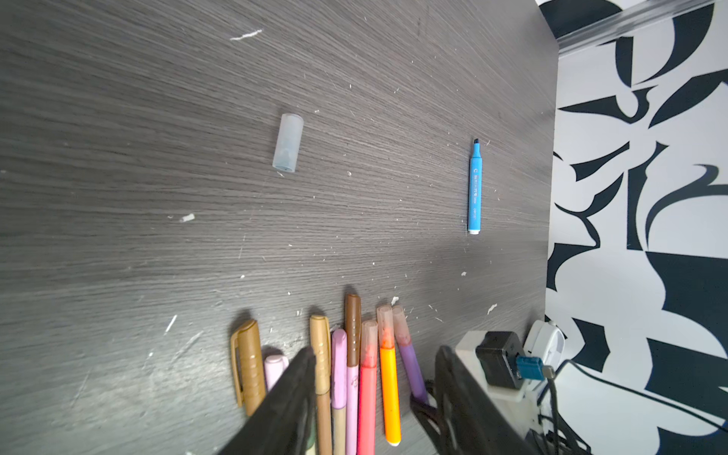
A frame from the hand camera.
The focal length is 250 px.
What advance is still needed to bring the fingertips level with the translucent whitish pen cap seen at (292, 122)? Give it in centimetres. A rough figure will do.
The translucent whitish pen cap seen at (292, 122): 13 centimetres.
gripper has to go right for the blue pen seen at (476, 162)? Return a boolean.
true
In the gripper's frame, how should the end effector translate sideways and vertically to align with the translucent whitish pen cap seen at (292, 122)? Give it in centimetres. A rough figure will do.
The in-plane displacement from the gripper axis to the translucent whitish pen cap seen at (292, 122) amounts to 5 centimetres left and 6 centimetres up.
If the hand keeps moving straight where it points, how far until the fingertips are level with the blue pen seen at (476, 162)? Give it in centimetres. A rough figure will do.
It's 28 centimetres.
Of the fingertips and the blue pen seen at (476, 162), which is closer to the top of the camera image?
The blue pen seen at (476, 162) is closer to the top edge than the fingertips.
